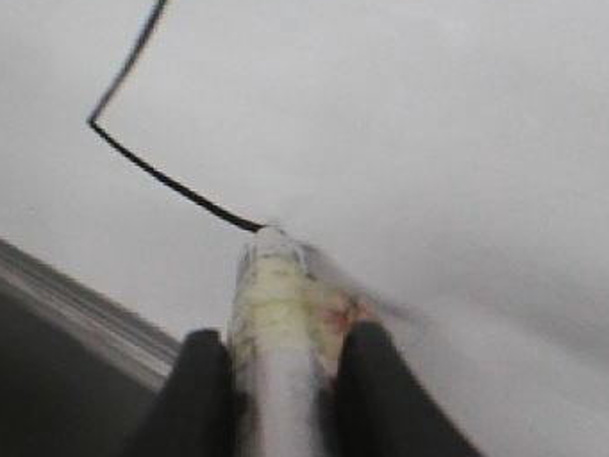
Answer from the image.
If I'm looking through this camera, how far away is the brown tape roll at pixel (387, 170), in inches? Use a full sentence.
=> There isn't a brown tape roll in this view.
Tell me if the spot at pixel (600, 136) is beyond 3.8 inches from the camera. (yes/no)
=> Yes
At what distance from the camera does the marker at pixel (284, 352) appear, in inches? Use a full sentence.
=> Measured from the camera, the marker at pixel (284, 352) is 4.5 inches away.
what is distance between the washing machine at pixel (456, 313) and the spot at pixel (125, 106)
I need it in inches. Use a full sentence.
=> I don't see a washing machine.
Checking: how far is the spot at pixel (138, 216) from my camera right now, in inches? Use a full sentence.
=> Seen from the camera, the spot at pixel (138, 216) lies at a depth of 9.2 inches.
